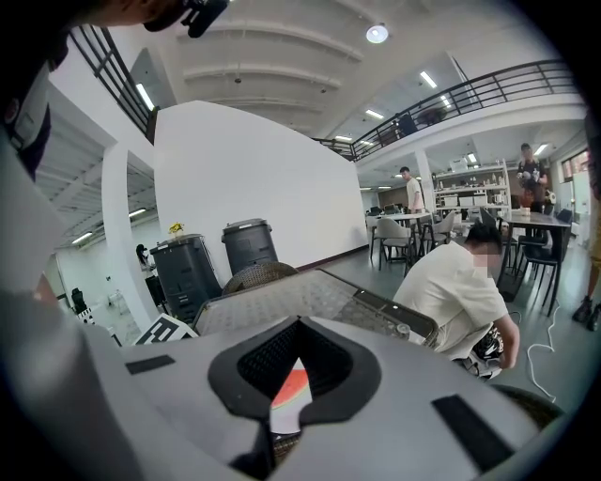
Q: Which sits closer to the camera, the spot at (286,226) or the spot at (405,324), in this frame? Reply in plain English.
A: The spot at (405,324) is nearer.
Q: Please report the distance between the lens and the spot at (357,219). Reply in plain English.
A: Approximately 9.3ft.
Q: How far does the camera sit from the spot at (239,206)? Reply in plain English.
A: 6.2ft.
Q: is the camera less than 20ft away from the spot at (310,222)
(yes/no)
A: Yes
Q: So which is further, the spot at (205,152) or the spot at (392,149)? Reply in plain English.
A: The more distant is the spot at (392,149).
Q: Using depth, how far is the spot at (310,222) from the spot at (405,324)? Reply in plain English.
A: Roughly 7.2ft in a straight line.
Q: Estimate the distance that separates the spot at (392,149) and the spot at (357,219). Reply in plain English.
A: ~8.0ft
